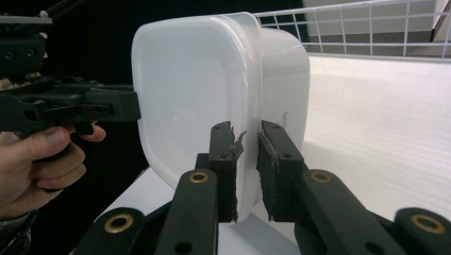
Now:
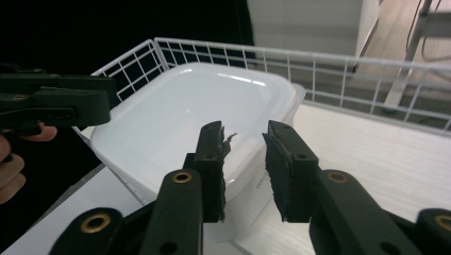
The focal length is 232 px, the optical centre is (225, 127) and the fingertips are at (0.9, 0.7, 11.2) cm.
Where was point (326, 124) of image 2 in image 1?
[386, 75]
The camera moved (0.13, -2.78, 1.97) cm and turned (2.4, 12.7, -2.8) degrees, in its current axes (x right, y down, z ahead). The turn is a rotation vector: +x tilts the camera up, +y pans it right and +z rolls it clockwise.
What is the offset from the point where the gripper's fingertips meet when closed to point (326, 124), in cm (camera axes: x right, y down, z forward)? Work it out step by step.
Same point in image 1: (386, 75)
Lens distortion: small
Corrected for the turn = (386, 75) rotated by (-2.4, -12.7, 2.8) degrees = (320, 96)
Disparity in y = 96 − 124 = -28 px
Pixels from centre = 96 − 127 = -31 px
Depth = (focal length × move down − pixels from centre × move ahead) ÷ disparity = (232 × (-2.78) − (-31) × 1.97) ÷ (-28) = (-644.96 − (-61.07)) ÷ (-28) = -583.89 ÷ (-28) = 20.9 cm
Right of the camera = (x − centre x) × depth ÷ focal length = (326 − 225) × 20.9 ÷ 232 = 9.1 cm
Down from the camera = (y − centre y) × depth ÷ focal length = (124 − 127) × 20.9 ÷ 232 = -0.3 cm
Offset = (right, down, depth) − fingertips = (9.1, -0.3, 20.9) − (0.9, 0.7, 11.2) = (8.2, -1.0, 9.7) cm
Between the fingers? no
